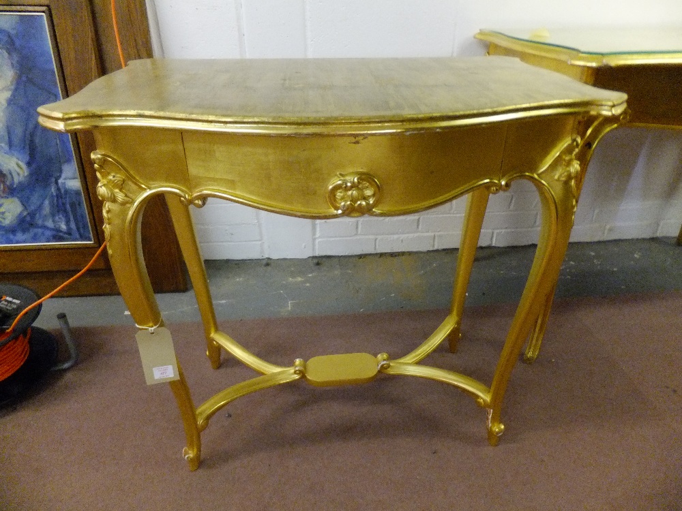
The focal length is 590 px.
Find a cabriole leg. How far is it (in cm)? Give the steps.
Location: (196, 272)
Edges: (174, 195), (219, 366)
Apparent size = sqrt((219 - 174)**2 + (366 - 195)**2) = 177 px
Physical size ~ 39.5 cm
Depth = focal length * physical size / apparent size = 590 * 39.5 / 177 = 131.7 cm
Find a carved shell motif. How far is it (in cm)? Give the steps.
Location: (354, 194)
Edges: (328, 199), (380, 189)
Apparent size = sqrt((380 - 328)**2 + (199 - 189)**2) = 53 px
Physical size ~ 7.7 cm
Depth = focal length * physical size / apparent size = 590 * 7.7 / 53 = 85.7 cm
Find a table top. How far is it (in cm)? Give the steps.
Location: (324, 93)
Edges: (42, 110), (619, 93)
Apparent size = sqrt((619 - 42)**2 + (110 - 93)**2) = 577 px
Physical size ~ 85.6 cm
Depth = focal length * physical size / apparent size = 590 * 85.6 / 577 = 87.5 cm
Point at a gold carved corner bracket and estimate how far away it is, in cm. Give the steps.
Location: (110, 187)
Edges: (107, 155), (108, 240)
Apparent size = sqrt((108 - 107)**2 + (240 - 155)**2) = 85 px
Physical size ~ 12.6 cm
Depth = focal length * physical size / apparent size = 590 * 12.6 / 85 = 87.5 cm
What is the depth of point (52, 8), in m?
1.384
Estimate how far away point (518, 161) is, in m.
0.907
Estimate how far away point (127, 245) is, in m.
0.914
